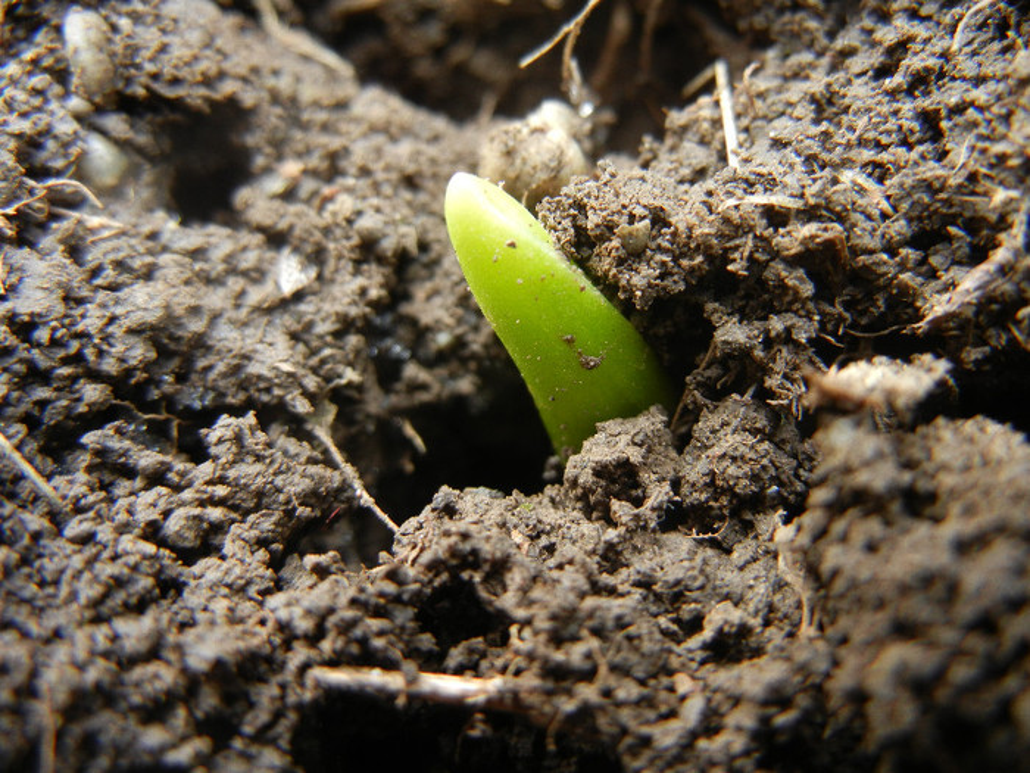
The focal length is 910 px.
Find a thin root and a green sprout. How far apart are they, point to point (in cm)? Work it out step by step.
Thin root: at (352, 477), depth ~ 7.6 cm
Green sprout: at (551, 317), depth ~ 7.2 cm
Offset across the image ~ 2.1 cm
Depth offset = 7.6 - 7.2 = 0.4 cm
Total distance = sqrt(offset across the image**2 + depth offset**2) = sqrt(2.1**2 + 0.4**2) = 2.1 cm
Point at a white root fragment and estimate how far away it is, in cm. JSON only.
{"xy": [423, 686], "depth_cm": 5.9}
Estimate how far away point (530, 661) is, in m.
0.059
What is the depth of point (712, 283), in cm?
7.2
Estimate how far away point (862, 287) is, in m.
0.068
